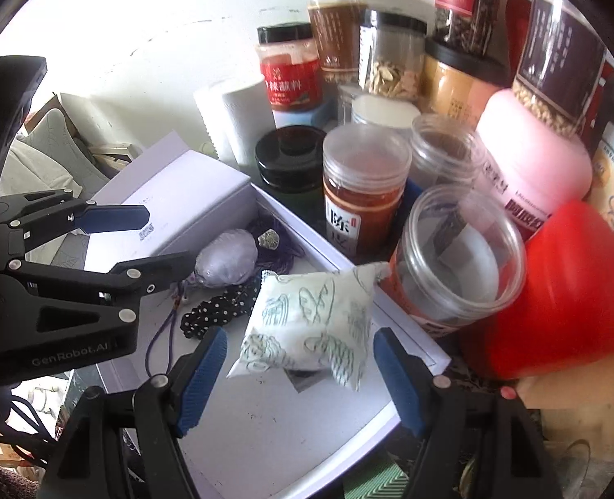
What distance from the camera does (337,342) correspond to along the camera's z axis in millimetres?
127

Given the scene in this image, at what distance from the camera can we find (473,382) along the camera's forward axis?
0.562 feet

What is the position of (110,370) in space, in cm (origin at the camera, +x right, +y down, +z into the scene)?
(-17.2, 10.6, 15.0)

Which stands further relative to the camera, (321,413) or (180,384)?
(321,413)

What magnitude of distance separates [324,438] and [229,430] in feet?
0.253

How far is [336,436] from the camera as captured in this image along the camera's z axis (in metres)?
0.157

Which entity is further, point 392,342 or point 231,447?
point 231,447

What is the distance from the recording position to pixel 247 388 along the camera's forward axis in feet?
0.581

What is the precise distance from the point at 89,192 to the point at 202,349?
820 mm

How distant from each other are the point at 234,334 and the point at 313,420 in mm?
98

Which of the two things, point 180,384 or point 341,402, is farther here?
point 341,402

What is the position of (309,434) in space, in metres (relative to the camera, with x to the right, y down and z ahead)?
(0.003, 0.145, 0.158)

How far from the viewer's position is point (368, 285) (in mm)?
144

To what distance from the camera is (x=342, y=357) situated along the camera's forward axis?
0.125 metres

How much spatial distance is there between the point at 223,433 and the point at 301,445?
0.065 metres

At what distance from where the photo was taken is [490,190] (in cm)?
16.0

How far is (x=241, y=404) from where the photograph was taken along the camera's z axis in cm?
17.0

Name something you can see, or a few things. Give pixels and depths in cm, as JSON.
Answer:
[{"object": "lilac satin pouch", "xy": [227, 261], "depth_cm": 19.9}, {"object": "black polka-dot cloth", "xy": [219, 311], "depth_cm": 20.3}]
